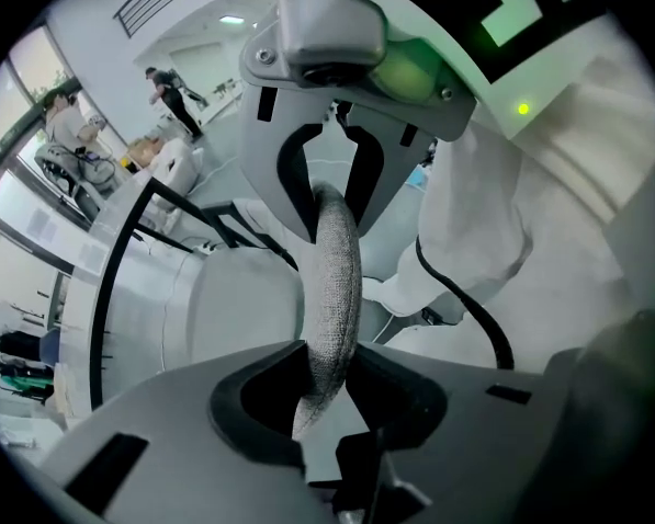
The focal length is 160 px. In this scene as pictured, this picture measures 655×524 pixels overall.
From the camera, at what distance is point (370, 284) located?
2.779 ft

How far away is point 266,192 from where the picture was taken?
0.259 ft

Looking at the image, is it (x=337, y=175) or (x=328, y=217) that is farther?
(x=337, y=175)

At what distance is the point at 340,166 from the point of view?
1268mm

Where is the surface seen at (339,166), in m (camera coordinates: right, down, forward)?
(0.102, -0.808, 1.269)

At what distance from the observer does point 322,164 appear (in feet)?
4.273

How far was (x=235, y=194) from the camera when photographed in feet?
4.640

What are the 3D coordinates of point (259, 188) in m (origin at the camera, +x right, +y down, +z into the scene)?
(-0.034, -0.038, 0.076)

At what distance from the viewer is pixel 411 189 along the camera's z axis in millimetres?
1113

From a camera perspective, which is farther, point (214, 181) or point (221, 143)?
point (221, 143)

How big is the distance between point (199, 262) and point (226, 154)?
162.1 cm

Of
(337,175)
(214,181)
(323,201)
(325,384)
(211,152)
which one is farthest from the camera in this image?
(211,152)

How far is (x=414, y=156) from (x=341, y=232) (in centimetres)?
5.9

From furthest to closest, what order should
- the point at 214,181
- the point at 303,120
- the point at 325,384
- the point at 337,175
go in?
the point at 214,181, the point at 337,175, the point at 325,384, the point at 303,120

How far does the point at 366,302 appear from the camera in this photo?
2.790 ft

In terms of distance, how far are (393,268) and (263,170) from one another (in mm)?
934

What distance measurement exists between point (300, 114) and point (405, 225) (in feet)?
3.609

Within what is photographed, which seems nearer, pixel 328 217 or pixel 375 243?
pixel 328 217

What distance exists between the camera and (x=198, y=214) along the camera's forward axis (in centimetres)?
59.6

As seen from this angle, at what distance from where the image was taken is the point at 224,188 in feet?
4.819

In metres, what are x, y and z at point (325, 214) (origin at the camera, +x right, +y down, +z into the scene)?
(-0.001, -0.031, 0.105)

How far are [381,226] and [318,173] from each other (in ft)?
2.312

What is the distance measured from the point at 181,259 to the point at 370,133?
168.2 cm
